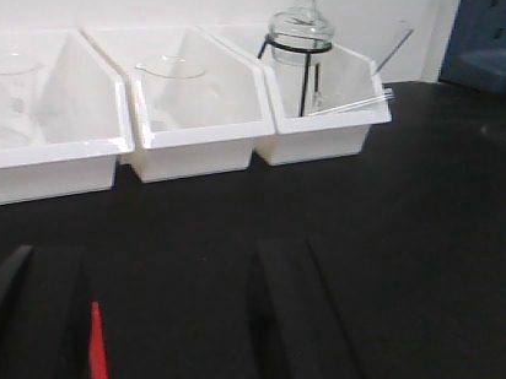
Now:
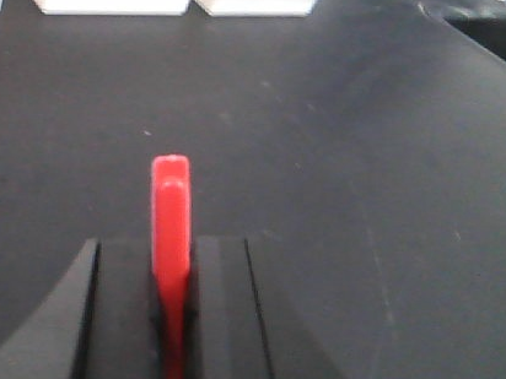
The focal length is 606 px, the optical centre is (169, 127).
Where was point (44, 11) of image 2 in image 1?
[143, 181]
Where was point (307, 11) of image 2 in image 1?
[359, 150]
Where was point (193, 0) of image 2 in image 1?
[256, 156]
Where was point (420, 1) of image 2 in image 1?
[485, 125]
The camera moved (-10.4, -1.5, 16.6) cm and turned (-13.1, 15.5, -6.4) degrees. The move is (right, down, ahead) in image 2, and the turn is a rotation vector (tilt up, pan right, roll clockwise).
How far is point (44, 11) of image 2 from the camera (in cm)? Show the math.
Match in image 1: (143, 181)
Lens distortion: small
With the camera's turn undone = (143, 181) rotated by (13.1, -15.5, 6.4) degrees = (-27, 27)
Parallax in x = -27 - 44 = -71 px
Pixels from centre = -27 - 169 = -196 px
Depth = (focal length * move right - pixels from centre * move ahead) / parallax = (606 * (-10.4) - (-196) * 16.6) / (-71) = (-6302.4 - (-3253.6)) / (-71) = -3048.8 / (-71) = 42.9 cm
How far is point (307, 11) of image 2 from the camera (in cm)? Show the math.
Match in image 1: (359, 150)
Lens distortion: small
With the camera's turn undone = (359, 150) rotated by (13.1, -15.5, 6.4) degrees = (194, 23)
Parallax in x = 194 - 307 = -113 px
Pixels from centre = 194 - 169 = 25 px
Depth = (focal length * move right - pixels from centre * move ahead) / parallax = (606 * (-10.4) - 25 * 16.6) / (-113) = (-6302.4 - 415) / (-113) = -6717.4 / (-113) = 59.4 cm
